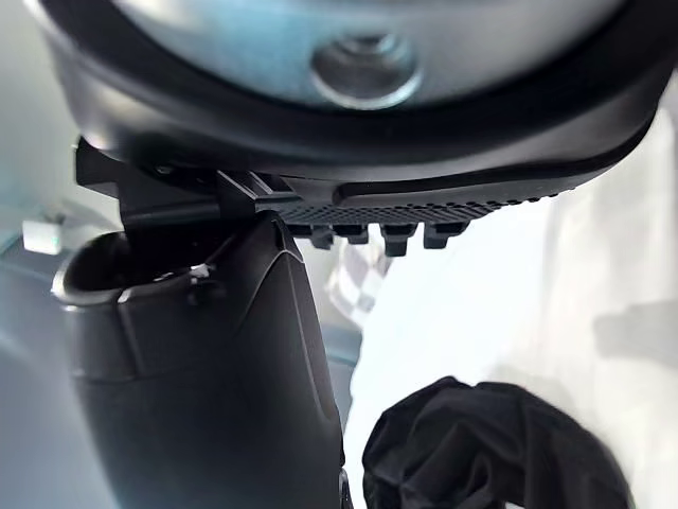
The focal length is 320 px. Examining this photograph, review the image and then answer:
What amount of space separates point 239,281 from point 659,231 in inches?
8.51

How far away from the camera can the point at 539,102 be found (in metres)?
0.050

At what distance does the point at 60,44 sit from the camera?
43mm

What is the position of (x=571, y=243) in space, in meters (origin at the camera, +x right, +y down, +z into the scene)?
(0.154, -0.011, 0.219)

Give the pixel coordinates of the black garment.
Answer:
[487, 446]

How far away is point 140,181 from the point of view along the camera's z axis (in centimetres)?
5.9

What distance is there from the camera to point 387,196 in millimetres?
72

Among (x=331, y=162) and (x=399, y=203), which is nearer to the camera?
(x=331, y=162)

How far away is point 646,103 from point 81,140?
0.344 feet

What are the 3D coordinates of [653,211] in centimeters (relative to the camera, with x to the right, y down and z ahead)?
(16.8, -2.6, 17.3)

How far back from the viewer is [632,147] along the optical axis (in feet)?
0.207

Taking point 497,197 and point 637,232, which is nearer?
point 497,197

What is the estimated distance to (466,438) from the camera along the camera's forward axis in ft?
0.724

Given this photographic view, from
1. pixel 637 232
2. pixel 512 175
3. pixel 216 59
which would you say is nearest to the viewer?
pixel 216 59

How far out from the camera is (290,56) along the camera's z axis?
0.142 ft

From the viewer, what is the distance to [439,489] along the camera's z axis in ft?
0.767

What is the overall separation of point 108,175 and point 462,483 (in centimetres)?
27.5

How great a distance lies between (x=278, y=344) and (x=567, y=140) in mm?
64
